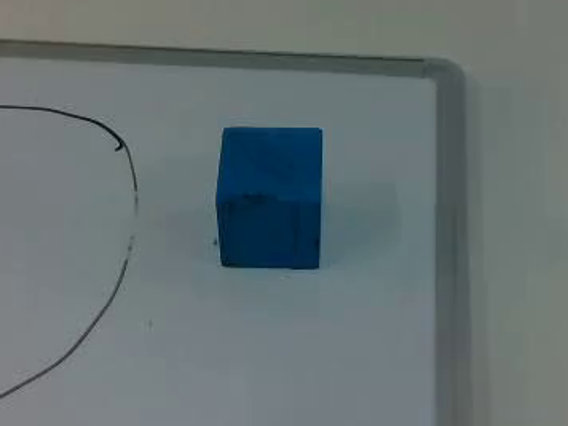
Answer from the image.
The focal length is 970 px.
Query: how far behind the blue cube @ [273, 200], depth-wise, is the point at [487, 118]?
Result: It's 4.4 in deeper.
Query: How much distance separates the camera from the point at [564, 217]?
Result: About 19.5 in.
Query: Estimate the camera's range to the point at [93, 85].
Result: Maybe 22.8 in.
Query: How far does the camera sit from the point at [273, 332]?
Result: That's 17.7 in.
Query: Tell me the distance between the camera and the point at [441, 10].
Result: It's about 24.6 in away.
